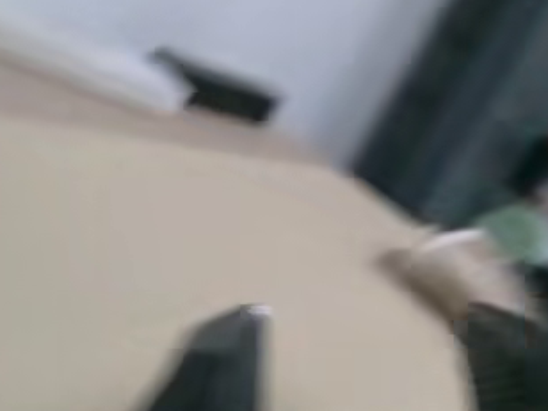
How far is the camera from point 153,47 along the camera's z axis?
79.4 cm

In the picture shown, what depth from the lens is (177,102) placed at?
0.665 meters

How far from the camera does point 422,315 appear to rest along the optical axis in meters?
0.524

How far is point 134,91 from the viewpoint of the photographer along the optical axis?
0.635 metres
